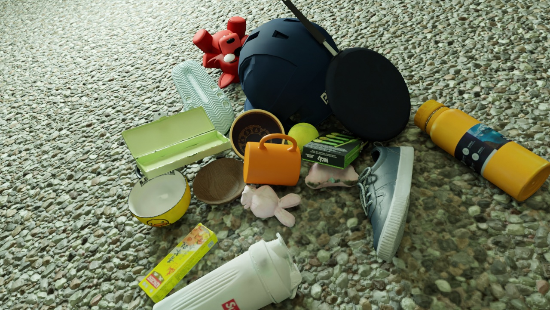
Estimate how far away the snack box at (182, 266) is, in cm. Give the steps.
Endpoints: (146, 294), (211, 230)
Physical size ~ 15.9 cm
Size in the image = sqrt((211 - 146)**2 + (294 - 230)**2) = 91 px
Focal length ~ 390 px
Distance = focal length * physical size / size in the image = 390 * 15.9 / 91 = 68.1 cm
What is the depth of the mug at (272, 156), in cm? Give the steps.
Endpoints: (243, 159), (301, 159)
Physical size ~ 10.6 cm
Size in the image = 301 - 243 = 58 px
Distance = focal length * physical size / size in the image = 390 * 10.6 / 58 = 71.3 cm
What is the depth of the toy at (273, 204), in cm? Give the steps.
Endpoints: (240, 201), (295, 217)
Physical size ~ 10.4 cm
Size in the image = sqrt((295 - 240)**2 + (217 - 201)**2) = 57 px
Distance = focal length * physical size / size in the image = 390 * 10.4 / 57 = 71.2 cm
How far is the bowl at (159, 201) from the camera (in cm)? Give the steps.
Endpoints: (127, 199), (190, 199)
Physical size ~ 12.2 cm
Size in the image = 190 - 127 = 63 px
Distance = focal length * physical size / size in the image = 390 * 12.2 / 63 = 75.5 cm
